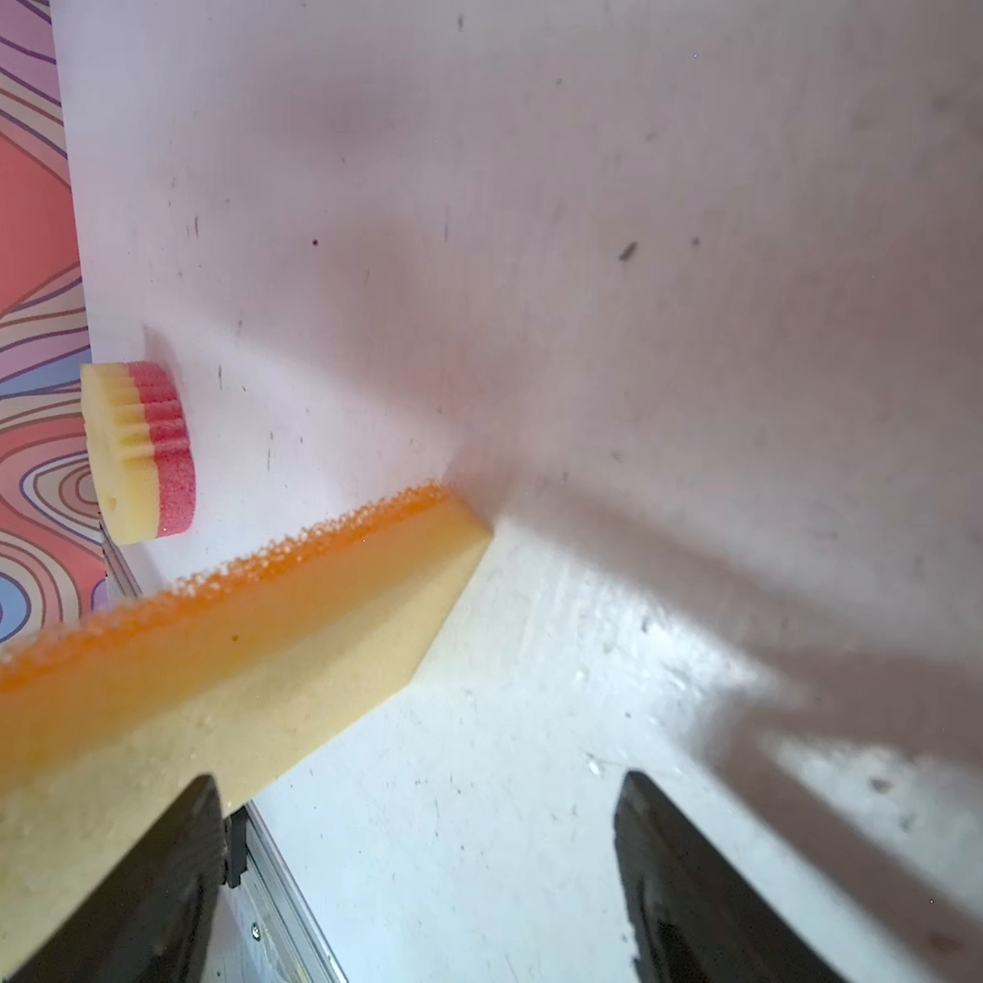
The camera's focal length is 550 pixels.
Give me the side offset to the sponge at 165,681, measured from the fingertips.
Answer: Maybe 4.0 centimetres left.
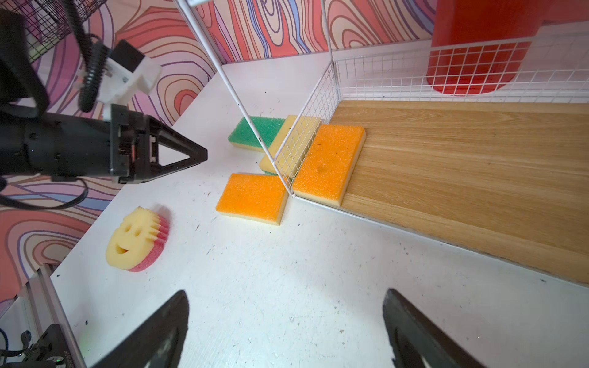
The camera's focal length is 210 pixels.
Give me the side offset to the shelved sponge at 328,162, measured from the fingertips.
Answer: Maybe 6.7 centimetres right.
